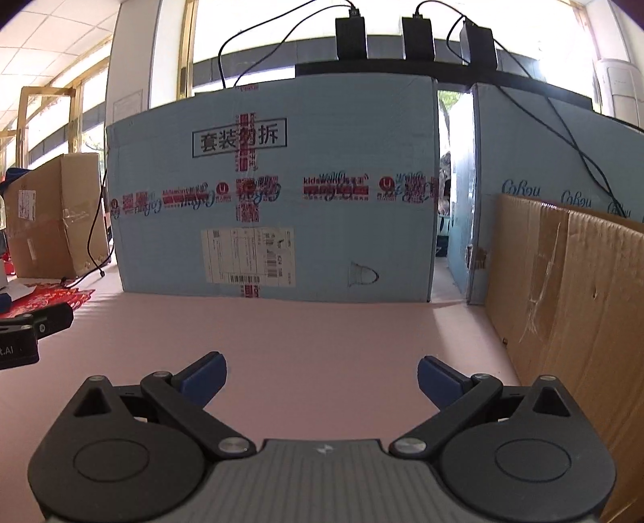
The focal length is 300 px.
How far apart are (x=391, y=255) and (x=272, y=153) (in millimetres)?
183

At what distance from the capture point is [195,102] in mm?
310

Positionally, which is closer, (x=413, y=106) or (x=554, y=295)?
(x=554, y=295)

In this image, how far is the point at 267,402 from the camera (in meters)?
0.205

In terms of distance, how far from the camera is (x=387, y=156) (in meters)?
0.305

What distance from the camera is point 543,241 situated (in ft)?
0.575

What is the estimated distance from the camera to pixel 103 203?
598 millimetres

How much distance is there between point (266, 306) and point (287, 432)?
20.0cm

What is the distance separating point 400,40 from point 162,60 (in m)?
2.602

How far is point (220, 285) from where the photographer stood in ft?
1.274

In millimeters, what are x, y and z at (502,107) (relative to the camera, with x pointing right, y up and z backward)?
(208, 207, -256)

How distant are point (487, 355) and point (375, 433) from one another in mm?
141

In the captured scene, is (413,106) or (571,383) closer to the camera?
(571,383)

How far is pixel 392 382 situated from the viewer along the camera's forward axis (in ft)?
0.733

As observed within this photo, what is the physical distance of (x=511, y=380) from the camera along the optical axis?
0.674 feet

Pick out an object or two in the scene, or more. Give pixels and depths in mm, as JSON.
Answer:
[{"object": "pink counter", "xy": [322, 330], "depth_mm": 304}, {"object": "open cardboard box", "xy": [572, 290], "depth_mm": 133}]

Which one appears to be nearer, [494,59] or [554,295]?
[554,295]

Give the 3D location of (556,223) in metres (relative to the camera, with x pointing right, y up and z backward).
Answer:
(0.155, 0.041, -0.153)
